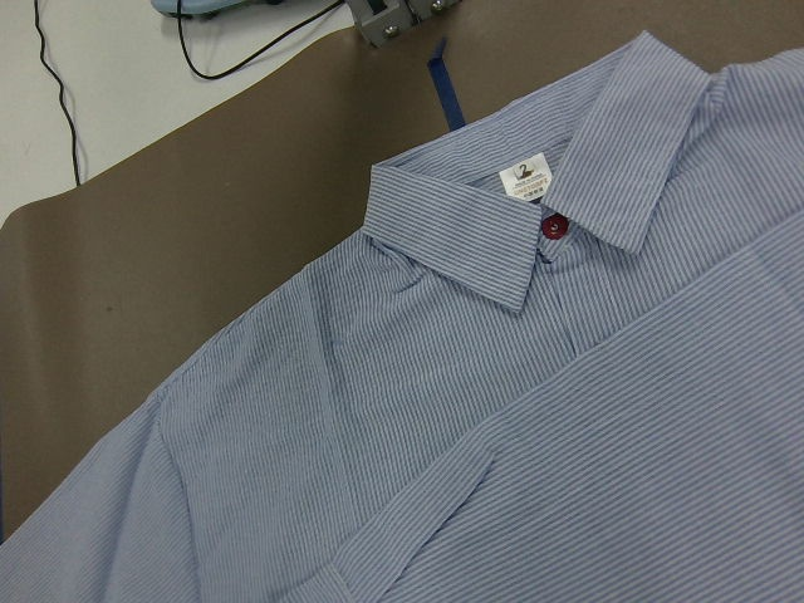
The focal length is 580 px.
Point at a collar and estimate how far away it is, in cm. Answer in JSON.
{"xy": [623, 109], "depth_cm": 29.1}
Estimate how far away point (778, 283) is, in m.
0.258
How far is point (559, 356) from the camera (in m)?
0.288
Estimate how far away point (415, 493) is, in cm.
29.7
